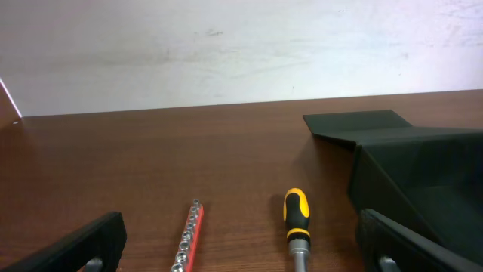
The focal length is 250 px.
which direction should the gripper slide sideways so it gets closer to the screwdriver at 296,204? Right.
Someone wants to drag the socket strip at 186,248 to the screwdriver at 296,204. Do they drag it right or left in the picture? Right.
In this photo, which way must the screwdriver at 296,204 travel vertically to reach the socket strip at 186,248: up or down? Down.
